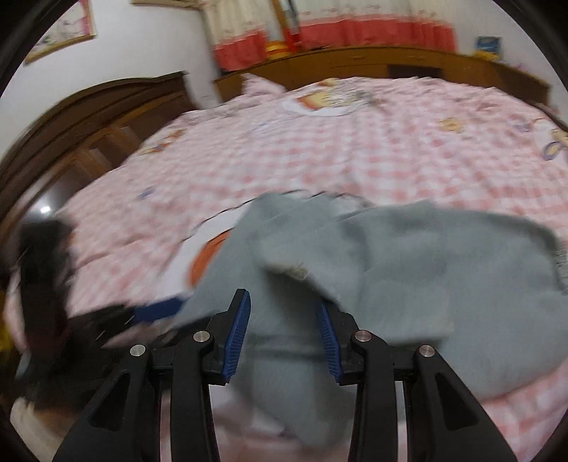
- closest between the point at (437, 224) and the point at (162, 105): the point at (437, 224)
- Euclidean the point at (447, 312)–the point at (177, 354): 17.6 cm
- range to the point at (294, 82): 166.7 cm
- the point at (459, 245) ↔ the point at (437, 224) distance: 3.0 cm
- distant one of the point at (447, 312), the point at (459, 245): the point at (459, 245)
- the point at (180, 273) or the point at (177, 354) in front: the point at (177, 354)
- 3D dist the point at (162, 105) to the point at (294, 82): 120.9 cm
